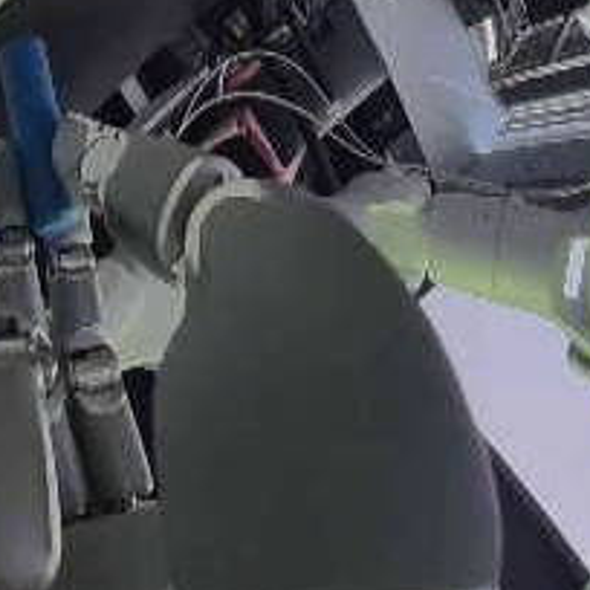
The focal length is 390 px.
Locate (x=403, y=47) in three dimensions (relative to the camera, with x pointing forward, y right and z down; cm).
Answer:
(288.3, 93.6, -150.6)

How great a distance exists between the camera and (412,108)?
3104 millimetres

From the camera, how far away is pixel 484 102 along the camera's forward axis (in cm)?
314.7

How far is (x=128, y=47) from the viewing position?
1.403ft

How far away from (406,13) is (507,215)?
2972 millimetres

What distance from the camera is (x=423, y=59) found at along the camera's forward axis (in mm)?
2942

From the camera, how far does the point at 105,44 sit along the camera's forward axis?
35.0cm

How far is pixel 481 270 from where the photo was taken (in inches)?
16.27

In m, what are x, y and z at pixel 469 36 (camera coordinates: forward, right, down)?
(2.883, 1.528, -1.605)

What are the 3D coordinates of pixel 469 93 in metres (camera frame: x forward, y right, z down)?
(3.098, 1.549, -1.293)

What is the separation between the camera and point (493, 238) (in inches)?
15.73

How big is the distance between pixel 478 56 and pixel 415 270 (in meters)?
3.242

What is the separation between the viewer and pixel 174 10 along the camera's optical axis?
0.448 m

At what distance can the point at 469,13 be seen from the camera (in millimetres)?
2704
